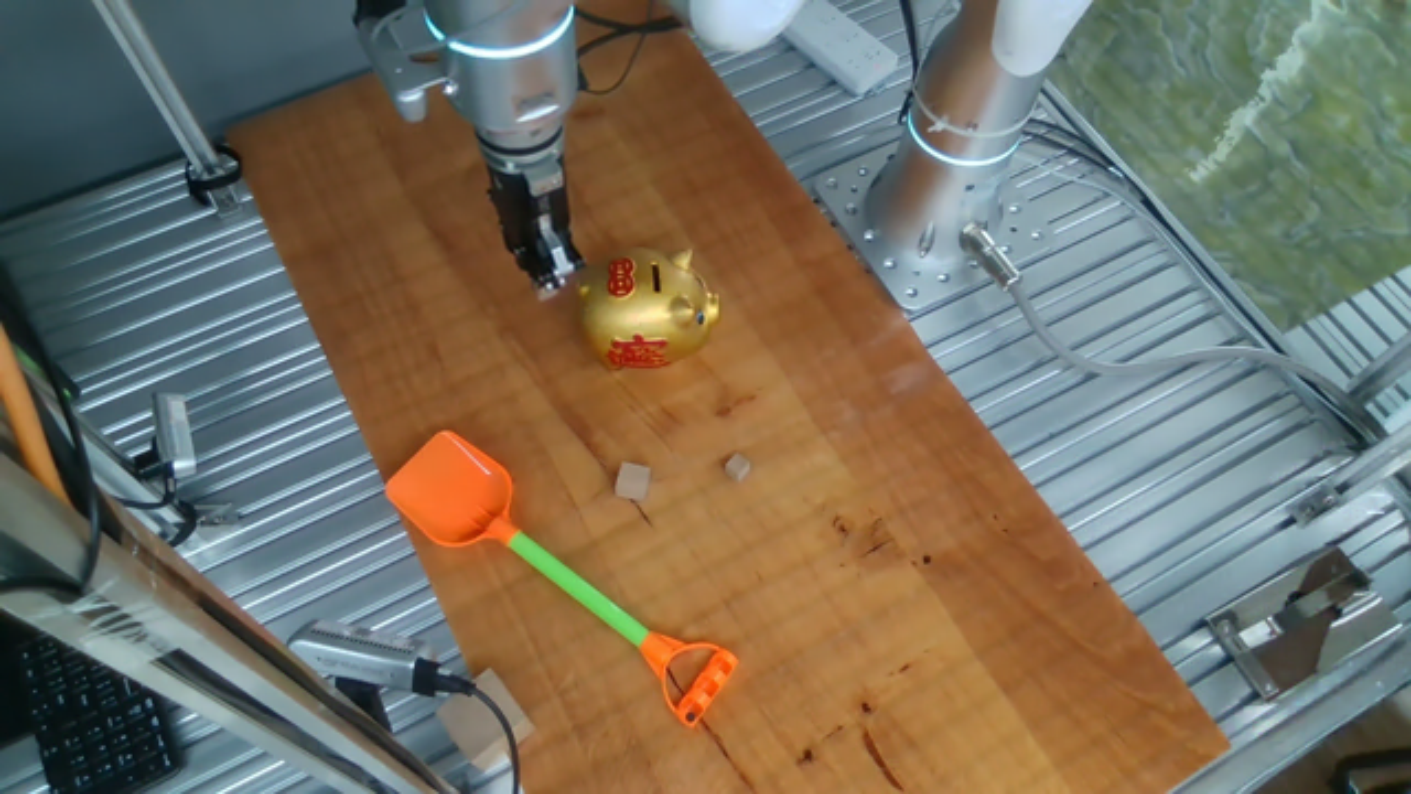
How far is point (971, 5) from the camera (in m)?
0.93
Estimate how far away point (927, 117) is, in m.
1.06
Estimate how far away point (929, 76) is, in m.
1.03
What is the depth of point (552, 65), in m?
0.71
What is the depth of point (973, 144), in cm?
105.4
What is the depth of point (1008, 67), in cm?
96.0
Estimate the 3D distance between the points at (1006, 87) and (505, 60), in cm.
52.6
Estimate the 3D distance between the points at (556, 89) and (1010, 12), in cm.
42.4
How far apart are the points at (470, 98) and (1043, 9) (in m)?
0.51
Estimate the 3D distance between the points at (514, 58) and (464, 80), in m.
0.04
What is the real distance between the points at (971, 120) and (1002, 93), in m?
0.04
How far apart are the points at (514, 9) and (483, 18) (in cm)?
2.1
